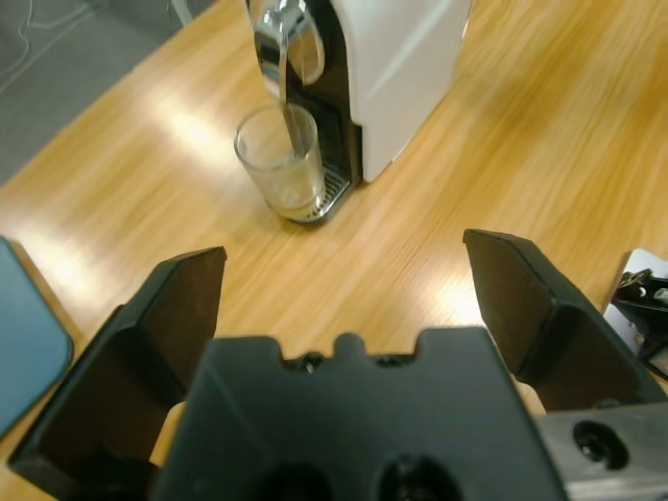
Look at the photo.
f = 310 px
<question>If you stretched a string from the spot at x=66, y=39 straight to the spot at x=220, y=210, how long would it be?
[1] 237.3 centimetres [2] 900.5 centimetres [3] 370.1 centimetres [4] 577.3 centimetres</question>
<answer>[1]</answer>
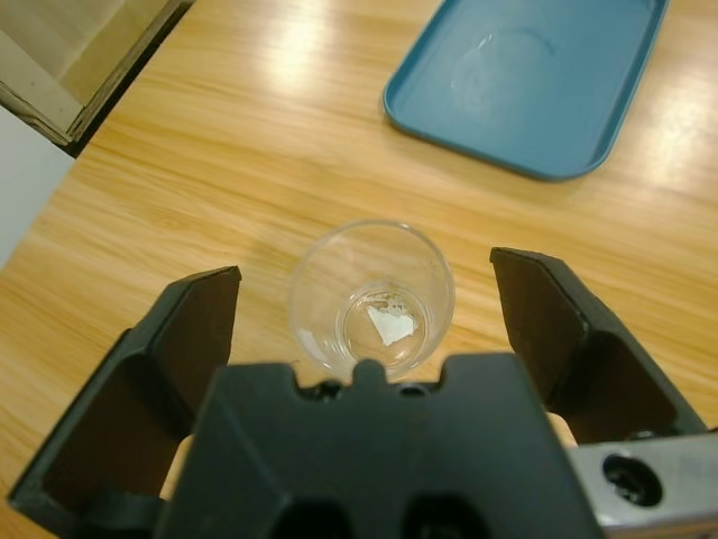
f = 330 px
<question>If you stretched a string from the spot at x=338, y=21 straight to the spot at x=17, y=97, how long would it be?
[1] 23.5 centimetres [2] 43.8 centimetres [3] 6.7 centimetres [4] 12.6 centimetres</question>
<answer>[2]</answer>
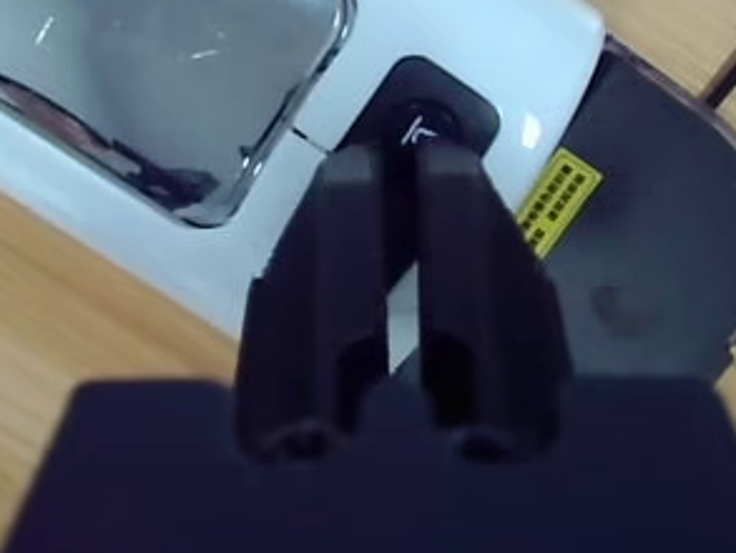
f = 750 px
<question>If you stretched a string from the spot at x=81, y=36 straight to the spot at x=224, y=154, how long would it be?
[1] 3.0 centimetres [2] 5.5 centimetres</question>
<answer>[1]</answer>
